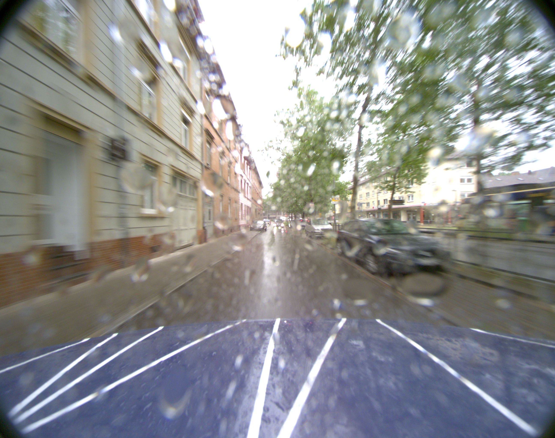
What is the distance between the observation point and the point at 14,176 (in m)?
3.30

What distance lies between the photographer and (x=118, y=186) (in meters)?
5.38

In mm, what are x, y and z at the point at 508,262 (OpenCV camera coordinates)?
(4687, 843, 3973)

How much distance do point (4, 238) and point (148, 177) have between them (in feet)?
14.8

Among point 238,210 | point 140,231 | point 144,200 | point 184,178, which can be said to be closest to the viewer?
point 140,231

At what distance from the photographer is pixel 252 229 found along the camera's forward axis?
25.3 metres

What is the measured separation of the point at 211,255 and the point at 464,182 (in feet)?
159

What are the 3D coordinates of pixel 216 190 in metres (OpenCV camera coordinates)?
(-4.62, -2.29, 14.52)

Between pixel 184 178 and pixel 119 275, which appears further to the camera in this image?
pixel 184 178

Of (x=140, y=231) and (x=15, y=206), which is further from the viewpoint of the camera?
(x=140, y=231)

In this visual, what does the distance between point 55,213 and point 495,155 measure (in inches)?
823

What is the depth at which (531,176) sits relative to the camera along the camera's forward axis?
1660 inches

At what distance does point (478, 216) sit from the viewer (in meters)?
12.4

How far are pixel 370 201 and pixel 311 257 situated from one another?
50594 millimetres

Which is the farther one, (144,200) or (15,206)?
(144,200)

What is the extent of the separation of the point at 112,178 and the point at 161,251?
10.1ft

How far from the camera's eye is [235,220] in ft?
68.6

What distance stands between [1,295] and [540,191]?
21087 mm

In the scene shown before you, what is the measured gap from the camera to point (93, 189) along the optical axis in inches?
186

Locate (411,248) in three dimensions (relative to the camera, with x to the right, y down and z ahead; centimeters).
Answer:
(299, 61, 440)

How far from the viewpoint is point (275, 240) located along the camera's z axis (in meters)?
14.9

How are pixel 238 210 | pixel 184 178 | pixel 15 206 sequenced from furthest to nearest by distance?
pixel 238 210, pixel 184 178, pixel 15 206

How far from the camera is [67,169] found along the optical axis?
180 inches
